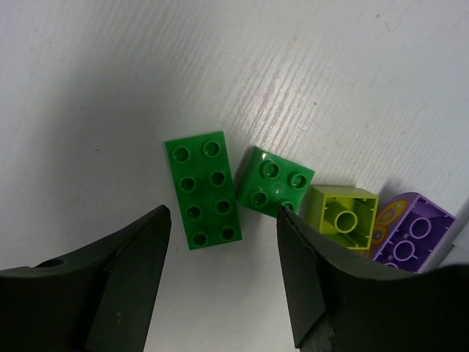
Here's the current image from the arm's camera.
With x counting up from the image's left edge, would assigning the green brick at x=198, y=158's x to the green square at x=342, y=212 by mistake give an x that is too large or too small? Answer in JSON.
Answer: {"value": "too small"}
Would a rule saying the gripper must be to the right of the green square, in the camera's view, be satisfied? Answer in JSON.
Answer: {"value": "no"}
